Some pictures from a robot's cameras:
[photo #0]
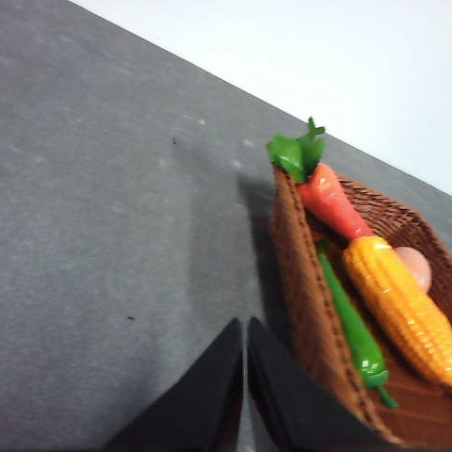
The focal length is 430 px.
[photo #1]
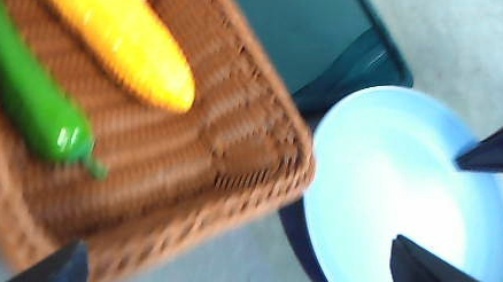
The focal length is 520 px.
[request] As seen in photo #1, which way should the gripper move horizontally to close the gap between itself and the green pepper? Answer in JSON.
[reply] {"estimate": "left"}
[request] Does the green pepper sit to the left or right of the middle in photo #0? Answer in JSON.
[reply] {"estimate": "right"}
